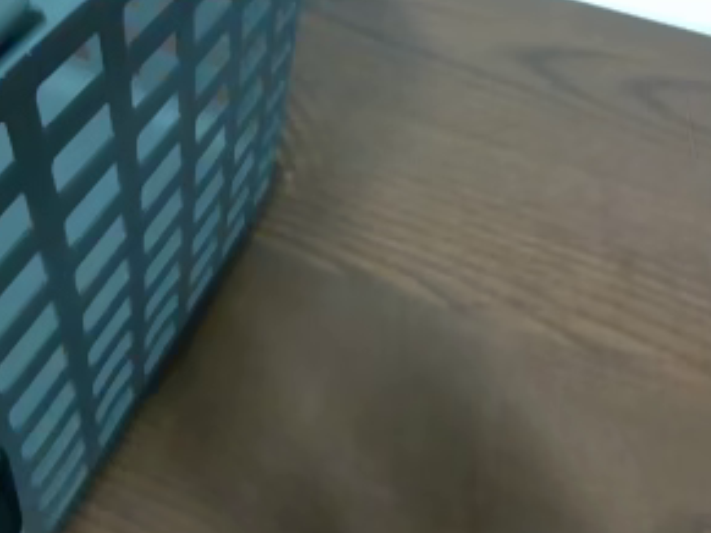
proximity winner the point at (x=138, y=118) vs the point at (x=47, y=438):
the point at (x=138, y=118)
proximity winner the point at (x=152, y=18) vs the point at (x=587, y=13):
the point at (x=152, y=18)
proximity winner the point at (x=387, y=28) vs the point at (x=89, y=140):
the point at (x=89, y=140)
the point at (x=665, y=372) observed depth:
43 cm
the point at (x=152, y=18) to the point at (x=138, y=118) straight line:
3 cm
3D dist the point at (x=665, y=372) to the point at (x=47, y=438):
31 cm
